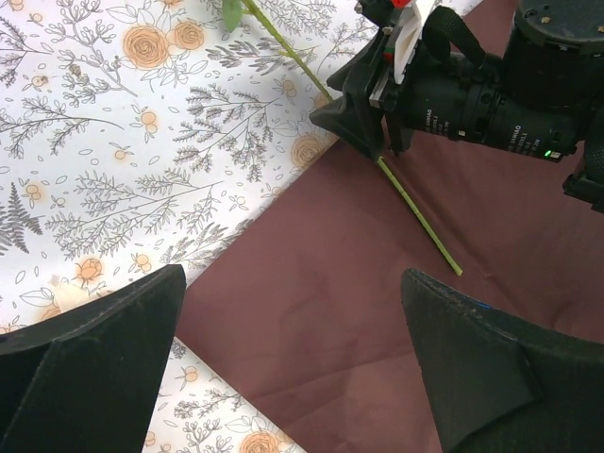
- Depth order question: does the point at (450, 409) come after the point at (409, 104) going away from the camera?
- no
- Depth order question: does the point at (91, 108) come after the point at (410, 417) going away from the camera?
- no
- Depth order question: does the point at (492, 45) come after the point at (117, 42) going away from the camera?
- yes
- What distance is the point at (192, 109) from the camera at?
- That's 35 cm.
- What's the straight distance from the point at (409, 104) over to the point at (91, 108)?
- About 27 cm, straight-line.
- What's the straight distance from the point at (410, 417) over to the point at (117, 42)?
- About 48 cm apart.
